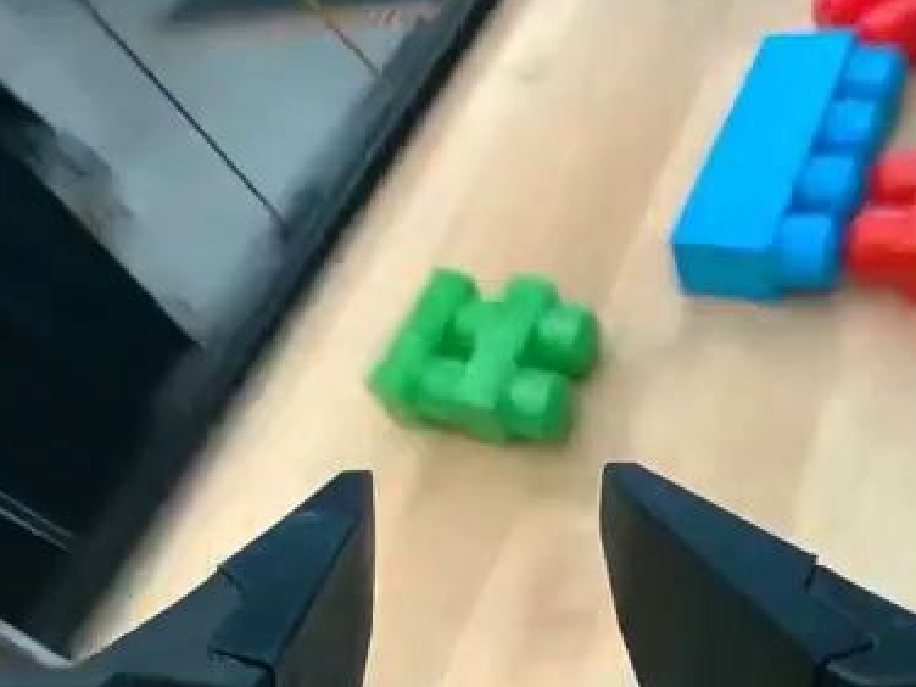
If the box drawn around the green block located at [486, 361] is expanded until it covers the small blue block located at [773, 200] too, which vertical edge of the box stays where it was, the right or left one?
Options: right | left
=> left
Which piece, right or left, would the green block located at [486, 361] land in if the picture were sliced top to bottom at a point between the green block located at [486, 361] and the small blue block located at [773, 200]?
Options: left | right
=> left
